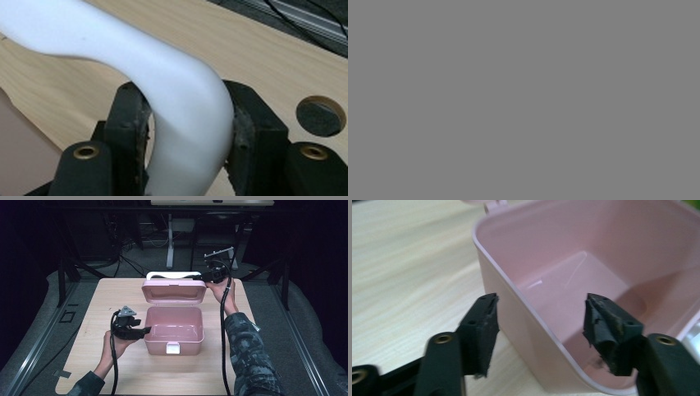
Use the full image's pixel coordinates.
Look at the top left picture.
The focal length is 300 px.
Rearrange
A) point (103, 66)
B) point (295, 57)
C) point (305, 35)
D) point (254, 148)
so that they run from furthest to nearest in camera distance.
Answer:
point (305, 35), point (103, 66), point (295, 57), point (254, 148)

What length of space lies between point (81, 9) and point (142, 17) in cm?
36.7

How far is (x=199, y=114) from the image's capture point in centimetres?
8.2

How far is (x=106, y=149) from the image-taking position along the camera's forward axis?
70 mm

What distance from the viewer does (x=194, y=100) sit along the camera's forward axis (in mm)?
81

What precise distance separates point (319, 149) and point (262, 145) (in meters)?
0.01

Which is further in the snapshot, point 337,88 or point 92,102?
point 92,102

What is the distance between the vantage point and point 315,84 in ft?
1.17

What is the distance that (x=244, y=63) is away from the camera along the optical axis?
38.2 cm

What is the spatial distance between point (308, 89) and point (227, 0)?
1.03 metres

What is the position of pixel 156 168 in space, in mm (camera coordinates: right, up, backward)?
(-5, -21, -89)

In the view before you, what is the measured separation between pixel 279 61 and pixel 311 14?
0.96m

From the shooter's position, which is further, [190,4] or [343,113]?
[190,4]

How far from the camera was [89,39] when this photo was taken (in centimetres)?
8.8

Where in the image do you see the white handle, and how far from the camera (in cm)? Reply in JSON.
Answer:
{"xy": [71, 38], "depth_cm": 9.0}

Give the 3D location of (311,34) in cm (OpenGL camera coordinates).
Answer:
(51.5, 24.2, -116.0)

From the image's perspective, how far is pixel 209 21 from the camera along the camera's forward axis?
0.42 metres

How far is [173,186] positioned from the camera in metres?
0.09
